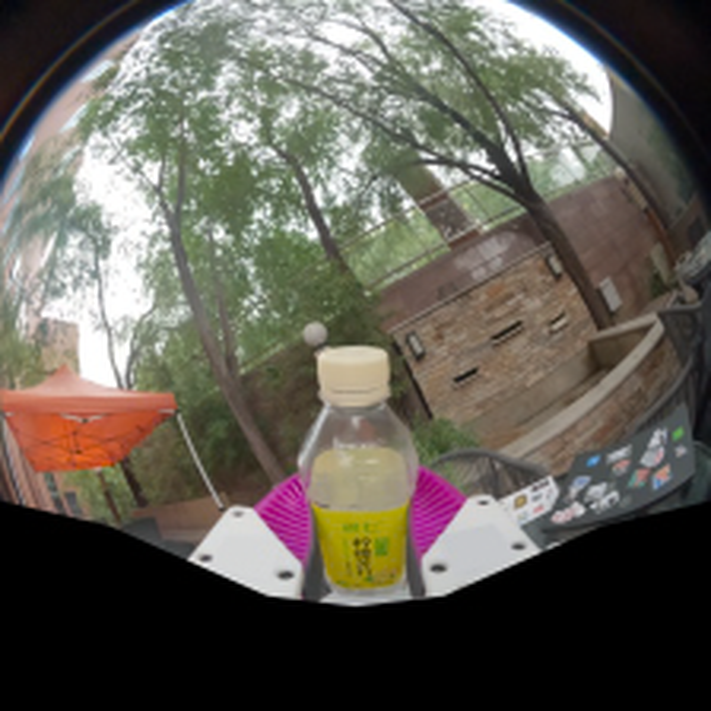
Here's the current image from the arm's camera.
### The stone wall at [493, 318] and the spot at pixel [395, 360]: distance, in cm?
approximately 134 centimetres

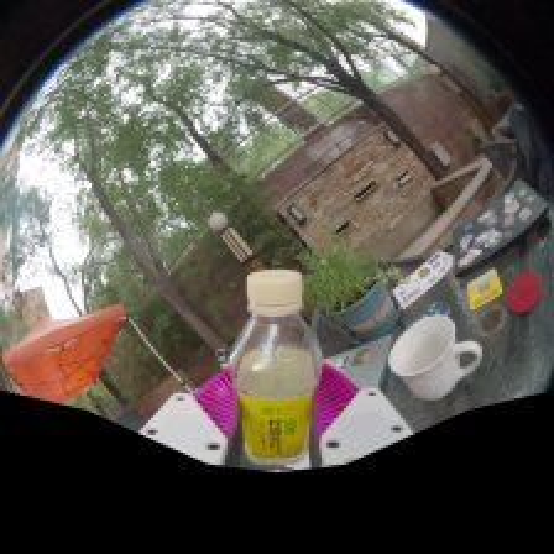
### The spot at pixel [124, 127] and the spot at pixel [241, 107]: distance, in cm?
approximately 232 centimetres

